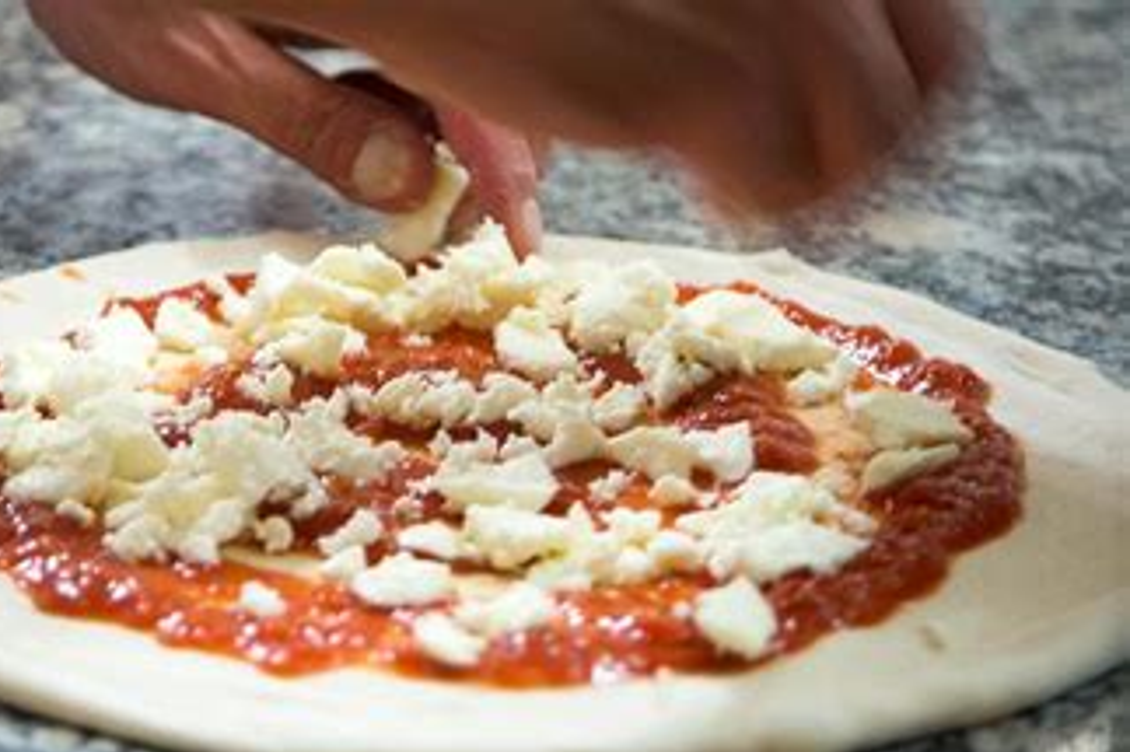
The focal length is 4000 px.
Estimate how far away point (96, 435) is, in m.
0.876
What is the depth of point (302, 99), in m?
1.035
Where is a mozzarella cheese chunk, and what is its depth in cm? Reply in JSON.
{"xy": [778, 529], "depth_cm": 85.0}
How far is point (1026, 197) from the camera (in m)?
1.118
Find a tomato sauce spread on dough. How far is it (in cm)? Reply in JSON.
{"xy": [578, 617], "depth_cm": 82.8}
